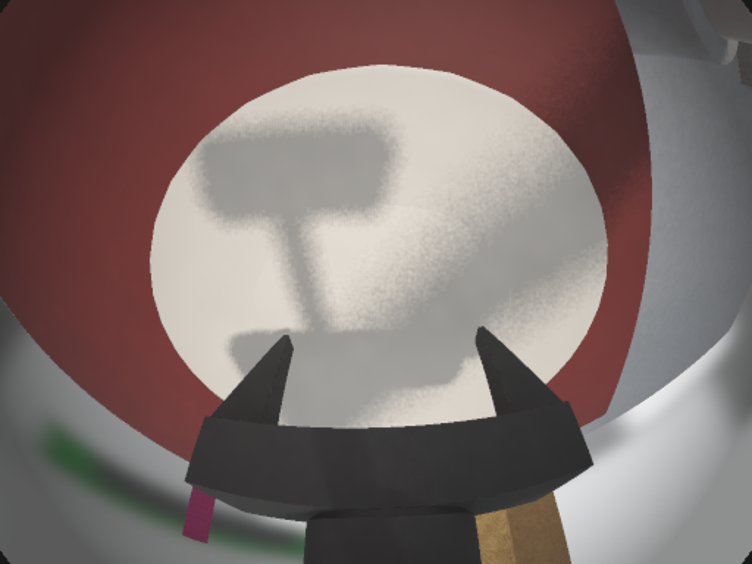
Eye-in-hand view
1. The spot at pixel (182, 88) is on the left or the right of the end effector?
Left.
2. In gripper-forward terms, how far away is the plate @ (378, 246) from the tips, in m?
0.008 m.
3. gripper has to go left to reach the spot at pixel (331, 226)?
Yes.
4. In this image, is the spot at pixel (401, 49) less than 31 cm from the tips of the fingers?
Yes.
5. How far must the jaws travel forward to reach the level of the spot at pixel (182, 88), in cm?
1.1 cm.
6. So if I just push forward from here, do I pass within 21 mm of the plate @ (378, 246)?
No.
